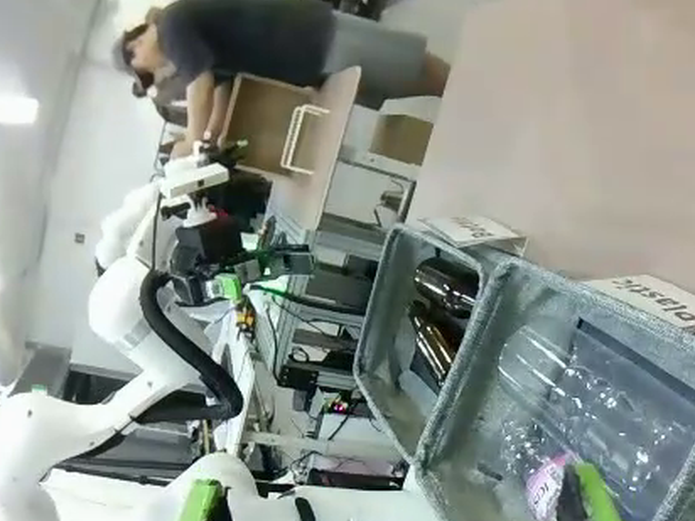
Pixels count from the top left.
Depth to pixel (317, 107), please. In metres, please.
I'd say 2.433 m.

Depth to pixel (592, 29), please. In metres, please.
I'd say 0.597 m.

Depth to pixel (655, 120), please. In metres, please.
I'd say 0.485 m.

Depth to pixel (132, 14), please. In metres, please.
I'd say 5.024 m.

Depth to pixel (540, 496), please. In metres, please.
I'd say 0.441 m.

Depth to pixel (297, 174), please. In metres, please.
I'd say 2.504 m.

